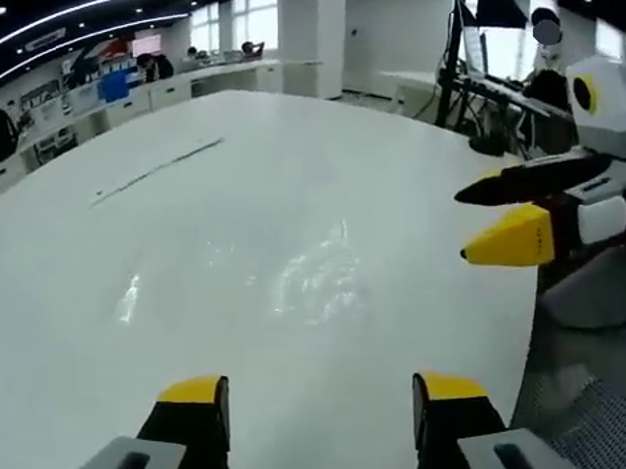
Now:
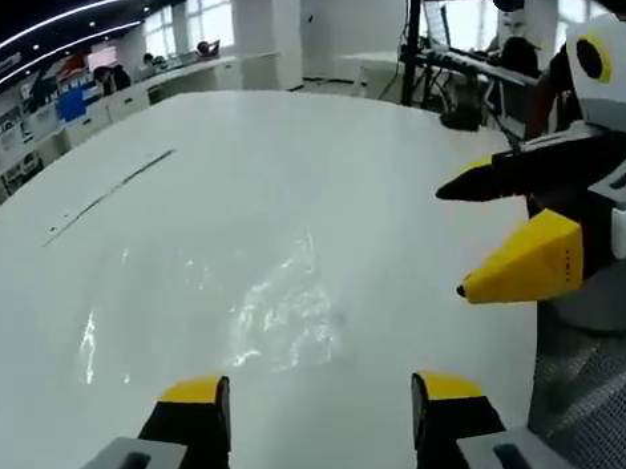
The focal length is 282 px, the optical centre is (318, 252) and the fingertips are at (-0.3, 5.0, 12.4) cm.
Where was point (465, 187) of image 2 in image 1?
[479, 194]
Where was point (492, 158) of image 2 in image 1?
[502, 172]
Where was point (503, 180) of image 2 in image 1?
[509, 189]
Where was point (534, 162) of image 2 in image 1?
[534, 176]
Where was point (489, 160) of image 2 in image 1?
[499, 172]
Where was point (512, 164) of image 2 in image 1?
[517, 176]
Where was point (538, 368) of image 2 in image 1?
[530, 362]
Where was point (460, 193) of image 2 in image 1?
[475, 198]
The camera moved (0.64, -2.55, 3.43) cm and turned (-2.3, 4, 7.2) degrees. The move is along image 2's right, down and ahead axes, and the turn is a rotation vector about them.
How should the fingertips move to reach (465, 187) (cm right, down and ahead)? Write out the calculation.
Match in image 1: (479, 194)
Lens distortion: too large to triangulate
Depth ≈ 16.9 cm
Right of the camera ≈ 10.0 cm
Down from the camera ≈ -4.4 cm
Offset = (right, down, depth) − fingertips = (10.0, -4.4, 16.9) − (-0.3, 5.0, 12.4) = (10.3, -9.4, 4.5) cm
Between the fingers? no
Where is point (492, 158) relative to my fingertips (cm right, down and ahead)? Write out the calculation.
Match in image 1: (502, 172)
Lens distortion: too large to triangulate
Depth ≈ 15.6 cm
Right of the camera ≈ 11.7 cm
Down from the camera ≈ -6.3 cm
Offset = (right, down, depth) − fingertips = (11.7, -6.3, 15.6) − (-0.3, 5.0, 12.4) = (12.0, -11.3, 3.2) cm
Between the fingers? no
